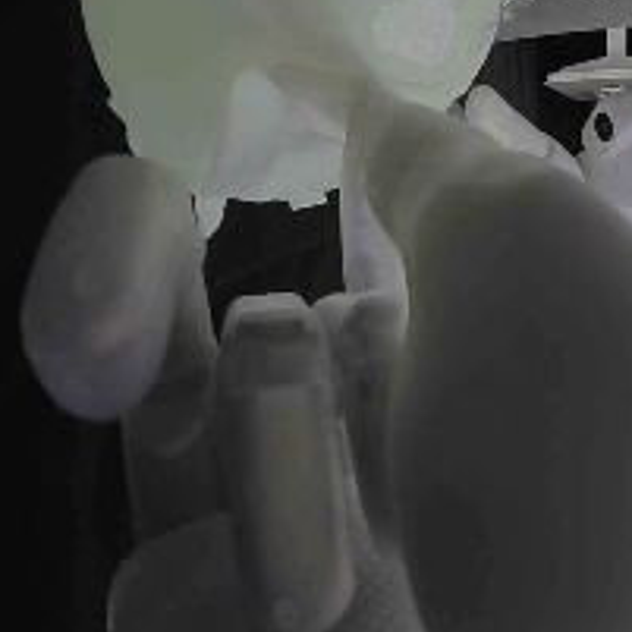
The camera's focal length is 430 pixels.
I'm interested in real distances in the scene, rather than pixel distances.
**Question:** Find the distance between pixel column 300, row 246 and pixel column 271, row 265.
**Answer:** 9.0cm

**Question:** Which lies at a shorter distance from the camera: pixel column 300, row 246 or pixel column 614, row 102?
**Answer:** Pixel column 614, row 102

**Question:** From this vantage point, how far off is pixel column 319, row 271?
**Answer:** 102.9cm

